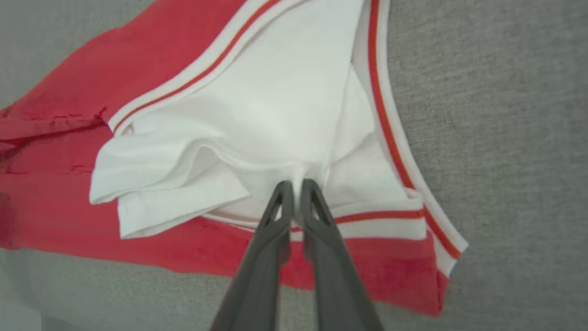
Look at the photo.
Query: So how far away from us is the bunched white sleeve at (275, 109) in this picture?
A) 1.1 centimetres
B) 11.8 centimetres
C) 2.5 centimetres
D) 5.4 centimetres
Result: B)
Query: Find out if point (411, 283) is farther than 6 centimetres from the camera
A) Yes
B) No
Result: A)
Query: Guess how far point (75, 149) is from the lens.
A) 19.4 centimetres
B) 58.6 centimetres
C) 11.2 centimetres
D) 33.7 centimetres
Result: A)
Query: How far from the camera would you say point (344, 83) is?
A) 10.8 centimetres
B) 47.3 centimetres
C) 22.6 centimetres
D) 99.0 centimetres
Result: A)
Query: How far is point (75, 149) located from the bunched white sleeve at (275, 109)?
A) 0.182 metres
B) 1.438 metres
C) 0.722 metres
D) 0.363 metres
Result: A)
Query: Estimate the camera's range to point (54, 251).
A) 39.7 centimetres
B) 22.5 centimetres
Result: B)
